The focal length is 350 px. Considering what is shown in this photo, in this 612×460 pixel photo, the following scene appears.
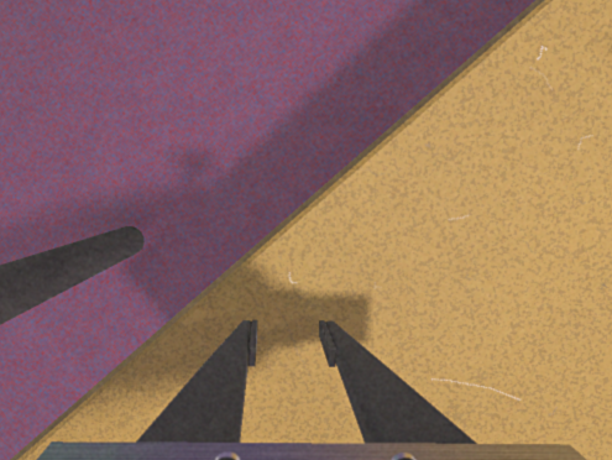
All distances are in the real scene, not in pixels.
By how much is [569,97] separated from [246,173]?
0.92m

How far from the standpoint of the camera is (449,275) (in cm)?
17.0

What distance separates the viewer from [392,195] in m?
0.16

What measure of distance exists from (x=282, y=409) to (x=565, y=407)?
13.8cm

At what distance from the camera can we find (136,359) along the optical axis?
0.537ft

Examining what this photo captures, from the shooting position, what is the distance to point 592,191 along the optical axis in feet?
0.56

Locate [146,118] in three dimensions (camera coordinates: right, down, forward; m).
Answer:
(-0.473, -0.329, 0.972)

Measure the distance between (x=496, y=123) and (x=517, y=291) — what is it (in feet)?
0.26

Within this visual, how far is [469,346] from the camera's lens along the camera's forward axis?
176mm

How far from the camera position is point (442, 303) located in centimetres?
17.2

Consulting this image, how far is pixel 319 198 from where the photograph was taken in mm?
161

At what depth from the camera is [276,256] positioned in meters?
0.16

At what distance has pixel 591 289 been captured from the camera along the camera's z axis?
177 mm

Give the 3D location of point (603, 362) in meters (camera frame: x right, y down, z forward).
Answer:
(0.140, 0.063, 0.183)

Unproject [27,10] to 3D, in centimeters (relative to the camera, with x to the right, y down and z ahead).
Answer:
(-79.4, -62.5, 90.0)
